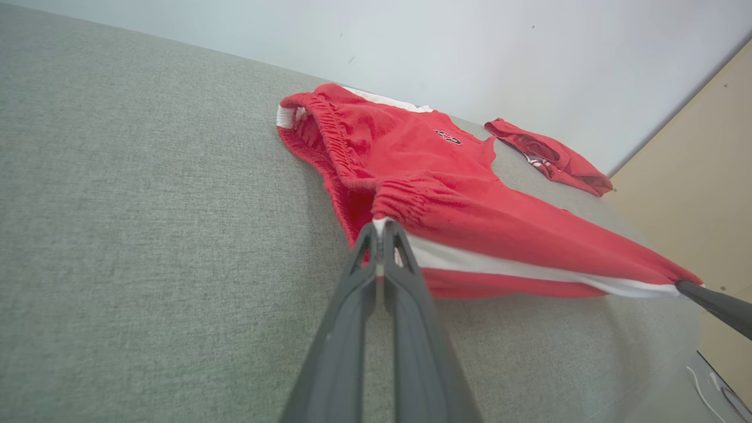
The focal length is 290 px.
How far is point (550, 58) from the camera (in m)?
0.719
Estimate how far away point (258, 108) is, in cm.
25.8
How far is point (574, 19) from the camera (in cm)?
66.0
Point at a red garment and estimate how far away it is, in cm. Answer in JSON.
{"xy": [560, 163], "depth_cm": 47.1}
